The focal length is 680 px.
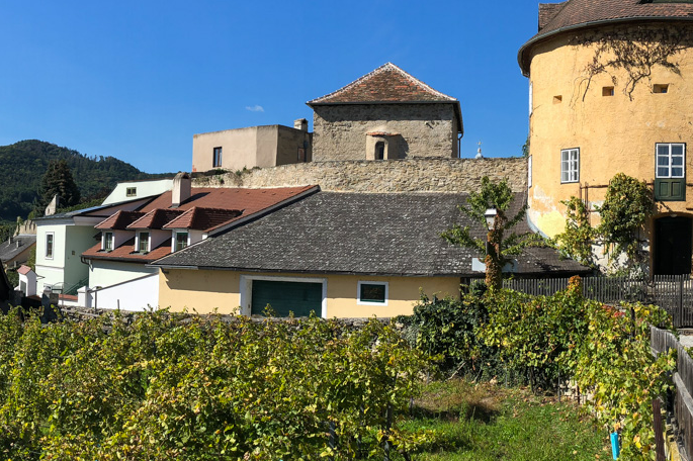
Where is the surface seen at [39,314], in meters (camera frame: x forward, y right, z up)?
(14.45, -6.73, -1.86)

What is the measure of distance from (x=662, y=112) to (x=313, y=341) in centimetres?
1792

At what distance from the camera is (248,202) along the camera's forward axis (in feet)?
103

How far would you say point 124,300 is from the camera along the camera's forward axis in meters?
25.1

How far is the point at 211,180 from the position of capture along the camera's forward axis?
126 ft

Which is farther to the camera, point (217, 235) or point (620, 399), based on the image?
point (217, 235)

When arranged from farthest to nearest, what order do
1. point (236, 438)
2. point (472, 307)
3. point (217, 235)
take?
point (217, 235) > point (472, 307) > point (236, 438)

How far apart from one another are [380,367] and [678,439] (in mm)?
2785

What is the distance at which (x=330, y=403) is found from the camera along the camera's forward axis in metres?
6.41

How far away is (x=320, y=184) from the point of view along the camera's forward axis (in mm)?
33429

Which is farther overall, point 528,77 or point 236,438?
point 528,77

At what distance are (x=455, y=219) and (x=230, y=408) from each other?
18782 mm

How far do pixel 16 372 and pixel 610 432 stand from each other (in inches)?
296

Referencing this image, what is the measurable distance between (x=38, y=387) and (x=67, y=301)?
2028 cm

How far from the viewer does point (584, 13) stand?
23928 mm

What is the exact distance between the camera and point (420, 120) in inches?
1420

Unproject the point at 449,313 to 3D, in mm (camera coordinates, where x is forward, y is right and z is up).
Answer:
(15990, 2327, -1906)

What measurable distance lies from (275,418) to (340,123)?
31532 mm

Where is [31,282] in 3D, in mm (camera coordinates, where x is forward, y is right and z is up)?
(26035, -12468, -2077)

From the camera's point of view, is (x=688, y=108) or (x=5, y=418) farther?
(x=688, y=108)

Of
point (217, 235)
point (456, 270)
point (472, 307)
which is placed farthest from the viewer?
point (217, 235)

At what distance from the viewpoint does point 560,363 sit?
13423 millimetres

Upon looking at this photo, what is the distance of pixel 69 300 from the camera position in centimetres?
2720
